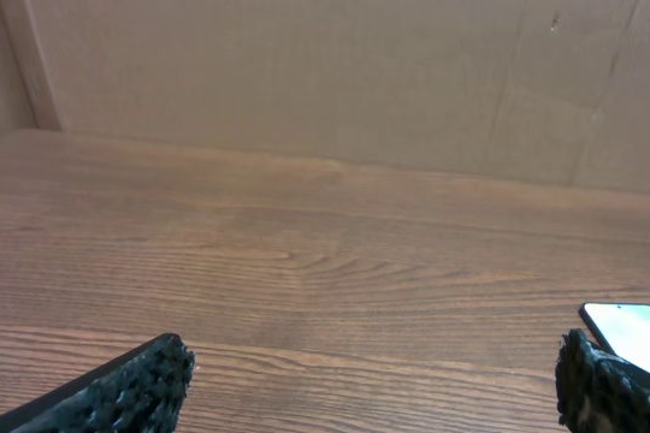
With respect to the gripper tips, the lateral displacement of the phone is twenty-two centimetres to the right.
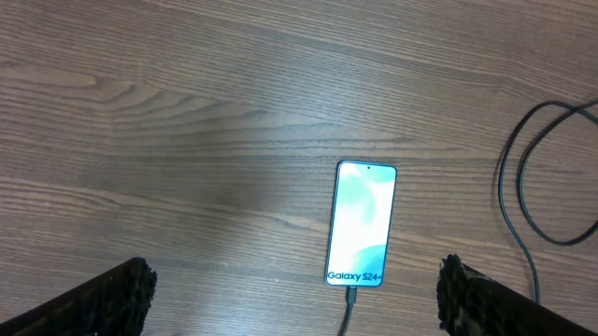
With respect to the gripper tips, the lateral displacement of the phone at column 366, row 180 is eight centimetres to the right.
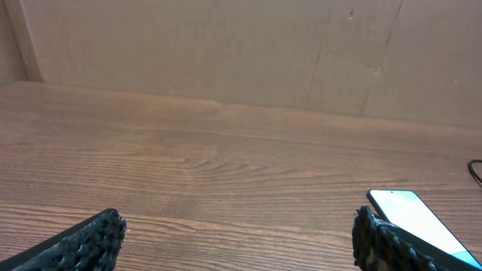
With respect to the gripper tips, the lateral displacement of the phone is twenty-two centimetres to the right.
